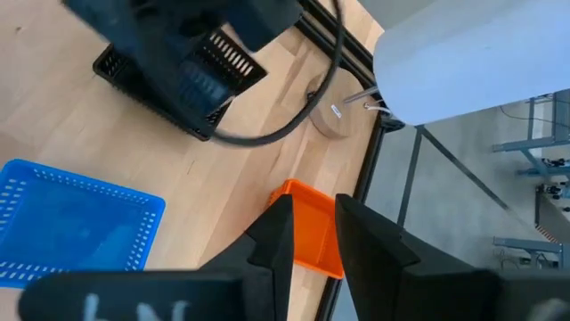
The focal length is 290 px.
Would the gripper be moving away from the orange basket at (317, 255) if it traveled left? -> Yes
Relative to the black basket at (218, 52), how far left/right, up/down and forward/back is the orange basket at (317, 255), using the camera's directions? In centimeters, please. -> right 14.7, down 31.7, forward 14.8
